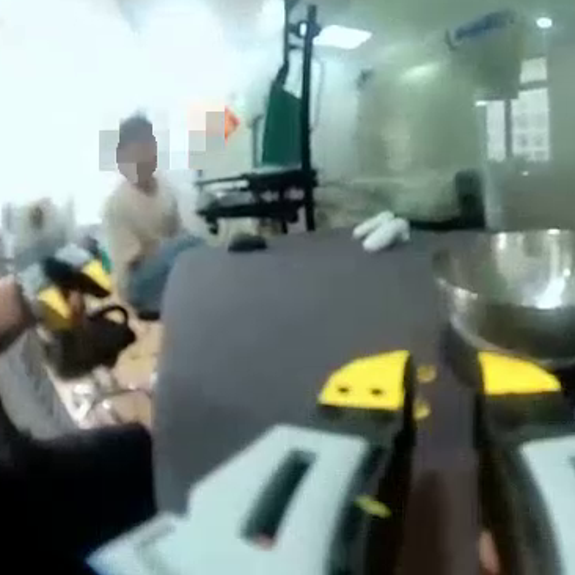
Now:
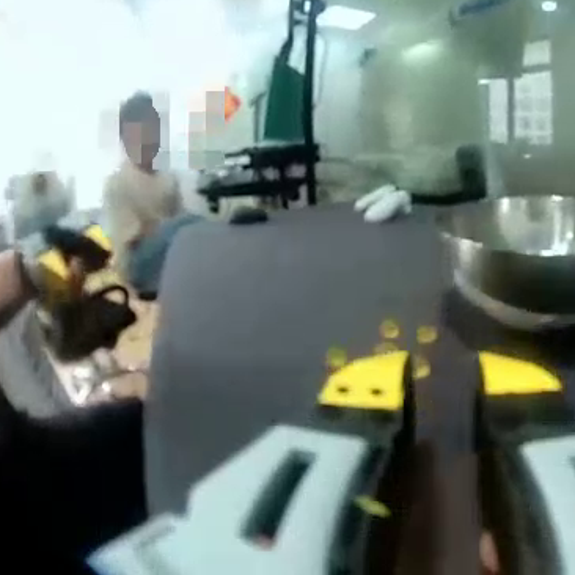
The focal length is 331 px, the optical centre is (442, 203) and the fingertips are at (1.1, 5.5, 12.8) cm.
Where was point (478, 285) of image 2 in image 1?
[475, 331]
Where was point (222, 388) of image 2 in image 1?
[225, 415]
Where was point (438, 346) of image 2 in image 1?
[438, 384]
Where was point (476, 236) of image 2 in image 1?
[473, 281]
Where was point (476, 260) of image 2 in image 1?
[472, 309]
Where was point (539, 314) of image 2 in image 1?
[538, 357]
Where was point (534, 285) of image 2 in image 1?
[531, 333]
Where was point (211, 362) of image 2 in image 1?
[214, 389]
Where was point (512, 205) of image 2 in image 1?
[510, 241]
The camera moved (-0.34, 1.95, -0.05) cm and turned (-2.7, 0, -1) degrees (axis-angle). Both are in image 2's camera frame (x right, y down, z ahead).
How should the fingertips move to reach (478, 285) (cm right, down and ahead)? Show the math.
Same point in image 1: (475, 331)
Lens distortion: too large to triangulate
Estimated depth ≈ 21.4 cm
Right of the camera = (x - centre x) * depth / focal length = (478 - 442) * 21.4 / 331 = 2.3 cm
Down from the camera = (y - centre y) * depth / focal length = (285 - 203) * 21.4 / 331 = 5.3 cm
Offset = (right, down, depth) - fingertips = (2.3, 5.3, 21.4) - (1.1, 5.5, 12.8) = (1.2, -0.2, 8.6) cm
Is that point where the fingertips would close? no
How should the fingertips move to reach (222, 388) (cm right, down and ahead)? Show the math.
Same point in image 1: (225, 415)
Lens distortion: too large to triangulate
Estimated depth ≈ 15.9 cm
Right of the camera ≈ -14.8 cm
Down from the camera ≈ 12.4 cm
Offset = (right, down, depth) - fingertips = (-14.8, 12.4, 15.9) - (1.1, 5.5, 12.8) = (-15.9, 6.9, 3.1) cm
Is that point where the fingertips would close? no
